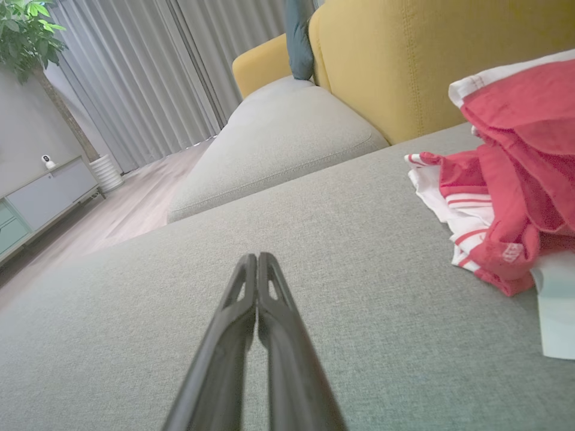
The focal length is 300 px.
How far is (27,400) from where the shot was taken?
0.230m

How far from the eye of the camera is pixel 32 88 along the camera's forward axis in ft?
9.073

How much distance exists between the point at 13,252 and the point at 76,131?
1.725m

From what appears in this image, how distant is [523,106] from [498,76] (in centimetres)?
3.5

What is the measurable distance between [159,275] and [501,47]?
608 millimetres

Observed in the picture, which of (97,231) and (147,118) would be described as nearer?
(97,231)

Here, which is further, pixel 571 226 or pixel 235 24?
pixel 235 24

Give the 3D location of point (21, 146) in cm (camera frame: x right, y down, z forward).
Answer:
(-243.4, -64.5, 246.3)

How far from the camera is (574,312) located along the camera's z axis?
157 mm

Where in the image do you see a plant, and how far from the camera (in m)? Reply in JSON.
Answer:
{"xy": [20, 36], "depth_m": 2.446}

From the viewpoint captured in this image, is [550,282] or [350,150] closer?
[550,282]

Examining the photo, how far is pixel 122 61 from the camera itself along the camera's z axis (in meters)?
3.382

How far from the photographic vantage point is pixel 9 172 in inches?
89.43

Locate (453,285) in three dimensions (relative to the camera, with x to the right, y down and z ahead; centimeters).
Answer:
(10.7, 4.6, 19.8)

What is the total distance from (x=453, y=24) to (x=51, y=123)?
12.077ft

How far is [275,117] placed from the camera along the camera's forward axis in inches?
40.66

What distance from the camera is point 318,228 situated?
299 millimetres

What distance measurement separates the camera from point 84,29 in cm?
320.5
